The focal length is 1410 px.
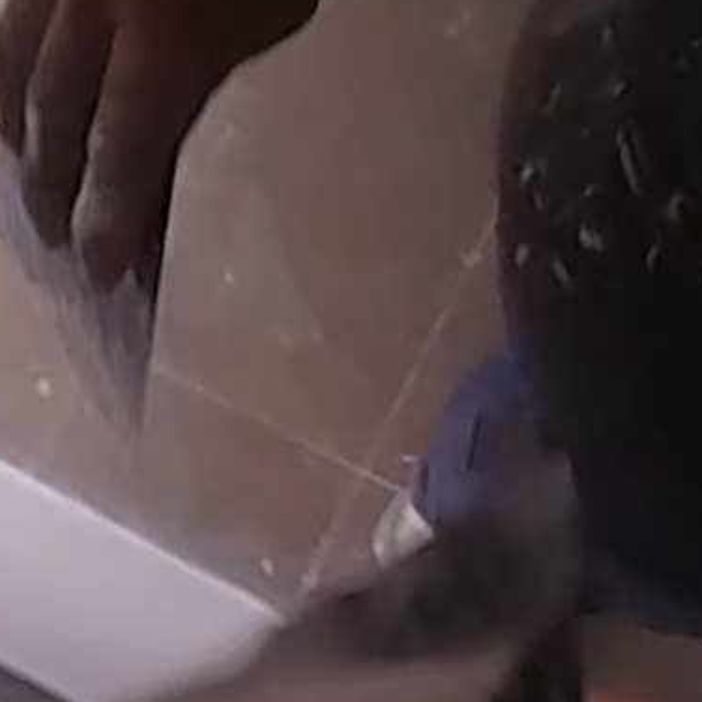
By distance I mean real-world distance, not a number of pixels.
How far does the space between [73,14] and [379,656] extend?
18.2cm

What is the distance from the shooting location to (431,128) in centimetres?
149.7

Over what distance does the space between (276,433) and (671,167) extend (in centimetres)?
117.9

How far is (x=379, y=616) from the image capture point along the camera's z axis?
0.304m

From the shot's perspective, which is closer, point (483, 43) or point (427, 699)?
point (427, 699)

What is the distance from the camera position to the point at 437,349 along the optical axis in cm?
154.4

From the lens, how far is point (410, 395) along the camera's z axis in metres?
1.532

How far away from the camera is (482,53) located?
147.2 cm

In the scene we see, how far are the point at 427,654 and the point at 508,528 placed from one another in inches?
1.33

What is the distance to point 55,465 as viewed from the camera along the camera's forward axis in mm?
1473

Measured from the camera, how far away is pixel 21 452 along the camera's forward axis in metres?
1.475

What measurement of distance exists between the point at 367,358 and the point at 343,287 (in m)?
0.081

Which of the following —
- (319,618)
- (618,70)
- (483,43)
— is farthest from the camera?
(483,43)

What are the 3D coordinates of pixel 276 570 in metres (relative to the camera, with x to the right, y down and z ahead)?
(-0.077, 0.226, 1.446)

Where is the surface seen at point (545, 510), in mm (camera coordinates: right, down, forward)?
(43, 35, 310)

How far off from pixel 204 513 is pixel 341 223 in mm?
338

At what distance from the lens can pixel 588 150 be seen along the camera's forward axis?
0.366 m

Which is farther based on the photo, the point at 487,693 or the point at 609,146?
the point at 609,146

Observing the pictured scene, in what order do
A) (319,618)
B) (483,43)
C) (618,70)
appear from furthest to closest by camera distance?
(483,43) > (618,70) > (319,618)

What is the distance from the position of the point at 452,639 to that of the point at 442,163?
48.43 inches

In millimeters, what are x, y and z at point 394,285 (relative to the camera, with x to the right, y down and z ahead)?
(46, -70, 1526)

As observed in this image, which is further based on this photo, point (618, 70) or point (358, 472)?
point (358, 472)

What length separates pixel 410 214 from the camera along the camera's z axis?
1.518 meters
